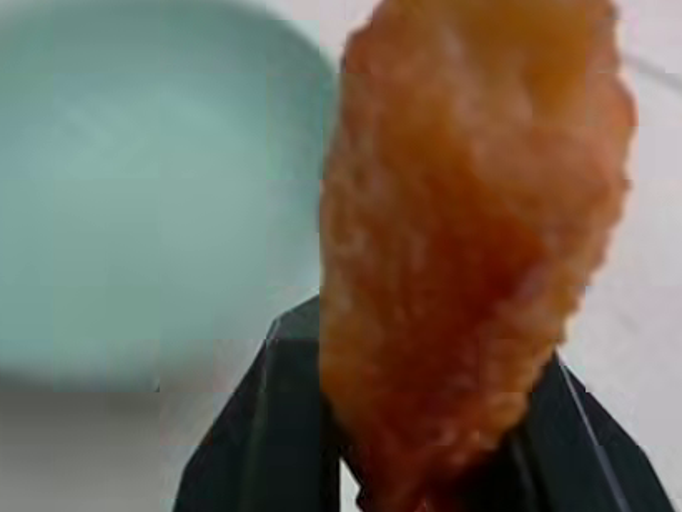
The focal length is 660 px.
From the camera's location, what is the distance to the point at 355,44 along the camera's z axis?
6.2 centimetres

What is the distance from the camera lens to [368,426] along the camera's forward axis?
0.205ft

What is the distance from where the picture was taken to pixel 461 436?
60 mm

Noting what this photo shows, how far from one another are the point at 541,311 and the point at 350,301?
0.017 m

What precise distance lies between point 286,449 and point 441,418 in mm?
14

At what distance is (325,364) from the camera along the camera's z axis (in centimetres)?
6.5

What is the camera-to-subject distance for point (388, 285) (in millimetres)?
56

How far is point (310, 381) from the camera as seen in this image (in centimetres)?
6.7

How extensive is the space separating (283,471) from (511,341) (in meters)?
0.023

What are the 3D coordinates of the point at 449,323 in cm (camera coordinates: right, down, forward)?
(0.9, 0.6, 5.4)

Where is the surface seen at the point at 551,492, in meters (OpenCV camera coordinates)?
(0.018, 0.021, 0.056)

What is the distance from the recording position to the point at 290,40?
220mm

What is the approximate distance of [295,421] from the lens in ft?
0.203

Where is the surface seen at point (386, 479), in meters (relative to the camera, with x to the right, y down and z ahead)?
(0.005, 0.022, 0.065)

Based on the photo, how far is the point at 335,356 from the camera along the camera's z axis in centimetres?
6.3
